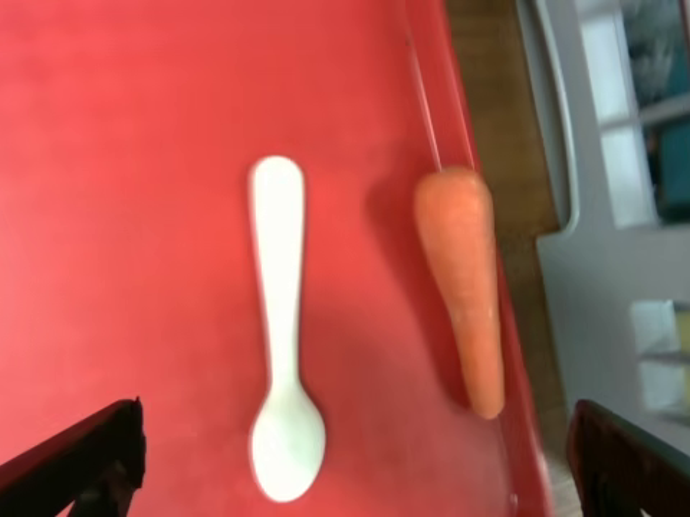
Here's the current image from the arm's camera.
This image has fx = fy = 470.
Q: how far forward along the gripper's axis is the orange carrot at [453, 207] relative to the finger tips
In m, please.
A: 0.132 m
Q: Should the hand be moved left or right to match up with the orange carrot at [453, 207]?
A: Right
